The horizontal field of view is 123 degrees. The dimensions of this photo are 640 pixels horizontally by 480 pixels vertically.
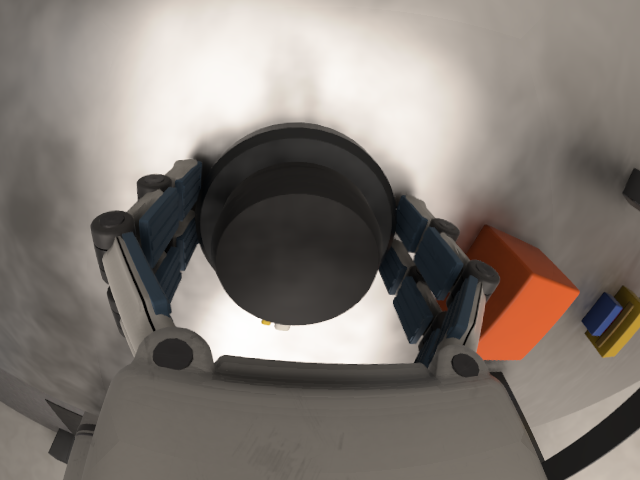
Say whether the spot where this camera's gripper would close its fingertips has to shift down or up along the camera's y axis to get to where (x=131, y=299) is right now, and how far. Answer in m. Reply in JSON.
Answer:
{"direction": "down", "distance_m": 0.021}

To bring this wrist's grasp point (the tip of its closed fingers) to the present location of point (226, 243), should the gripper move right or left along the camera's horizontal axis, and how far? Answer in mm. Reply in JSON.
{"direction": "left", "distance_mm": 25}

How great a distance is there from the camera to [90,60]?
100mm

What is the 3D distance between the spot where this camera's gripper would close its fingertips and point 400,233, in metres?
0.053

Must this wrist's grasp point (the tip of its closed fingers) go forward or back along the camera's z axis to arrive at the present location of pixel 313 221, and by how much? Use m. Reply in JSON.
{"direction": "back", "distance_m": 0.041}

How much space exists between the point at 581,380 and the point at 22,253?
900 millimetres

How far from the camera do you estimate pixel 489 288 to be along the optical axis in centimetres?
9.6

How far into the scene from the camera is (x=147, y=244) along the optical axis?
8.5 cm

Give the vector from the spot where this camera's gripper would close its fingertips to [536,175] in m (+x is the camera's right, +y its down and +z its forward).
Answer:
(0.154, -0.035, 0.009)

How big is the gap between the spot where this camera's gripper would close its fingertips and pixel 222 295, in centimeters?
7.8

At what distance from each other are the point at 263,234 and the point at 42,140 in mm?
157

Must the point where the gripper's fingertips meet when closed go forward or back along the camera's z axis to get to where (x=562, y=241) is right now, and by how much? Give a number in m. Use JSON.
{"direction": "forward", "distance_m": 0.042}

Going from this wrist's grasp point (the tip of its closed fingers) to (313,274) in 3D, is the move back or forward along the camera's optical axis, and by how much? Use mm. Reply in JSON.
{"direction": "back", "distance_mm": 31}

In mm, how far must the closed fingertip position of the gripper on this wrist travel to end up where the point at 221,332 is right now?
113

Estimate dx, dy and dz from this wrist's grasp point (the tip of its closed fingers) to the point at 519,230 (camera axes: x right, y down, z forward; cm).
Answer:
(15.4, 0.0, 3.1)

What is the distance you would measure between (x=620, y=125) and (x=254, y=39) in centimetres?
27.0

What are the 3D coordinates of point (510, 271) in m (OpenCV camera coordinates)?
(0.107, 0.018, 0.143)

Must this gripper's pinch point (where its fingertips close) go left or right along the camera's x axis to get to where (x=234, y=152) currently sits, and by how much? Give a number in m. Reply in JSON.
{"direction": "left", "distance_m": 0.026}

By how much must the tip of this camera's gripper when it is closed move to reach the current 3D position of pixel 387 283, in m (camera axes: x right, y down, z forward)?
(0.048, 0.031, 0.008)

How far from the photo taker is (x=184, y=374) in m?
0.043
